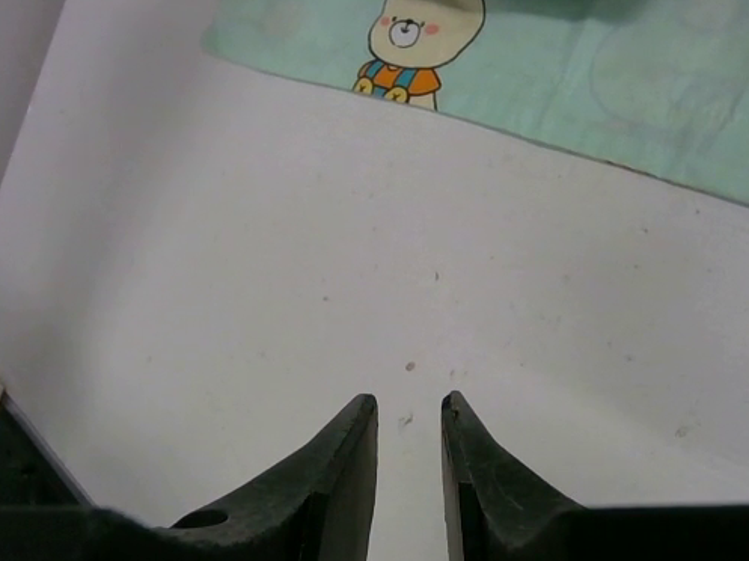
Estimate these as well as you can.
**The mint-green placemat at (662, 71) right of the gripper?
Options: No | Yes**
Yes

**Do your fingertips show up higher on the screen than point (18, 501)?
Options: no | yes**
yes

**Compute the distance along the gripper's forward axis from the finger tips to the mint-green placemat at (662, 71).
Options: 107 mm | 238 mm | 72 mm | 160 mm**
160 mm

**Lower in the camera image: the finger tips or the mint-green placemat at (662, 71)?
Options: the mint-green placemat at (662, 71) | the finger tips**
the finger tips

